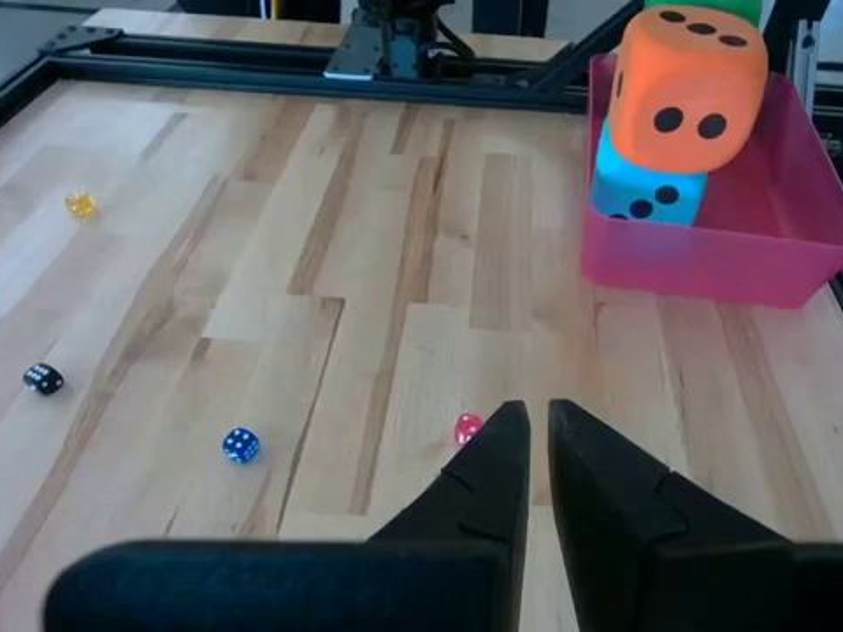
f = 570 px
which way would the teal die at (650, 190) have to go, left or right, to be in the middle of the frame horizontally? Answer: left
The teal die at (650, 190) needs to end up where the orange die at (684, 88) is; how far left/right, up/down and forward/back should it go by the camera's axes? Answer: right: 0.2 centimetres, then up: 4.6 centimetres, then back: 6.1 centimetres
